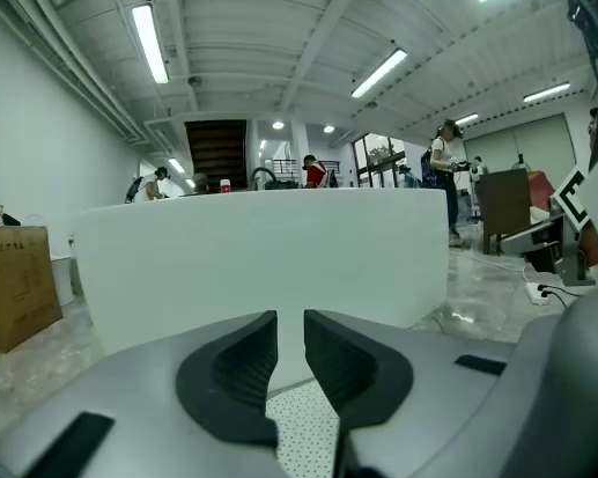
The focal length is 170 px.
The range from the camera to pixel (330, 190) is 0.459m.
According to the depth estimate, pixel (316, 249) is 0.455m from the camera.
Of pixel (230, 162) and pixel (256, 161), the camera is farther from pixel (230, 162).
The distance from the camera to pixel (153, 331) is 0.317m.
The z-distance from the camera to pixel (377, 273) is 0.546m.
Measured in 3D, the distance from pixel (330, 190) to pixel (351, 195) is 0.071m.
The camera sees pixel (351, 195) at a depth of 0.486m.
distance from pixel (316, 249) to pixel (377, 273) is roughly 0.246m
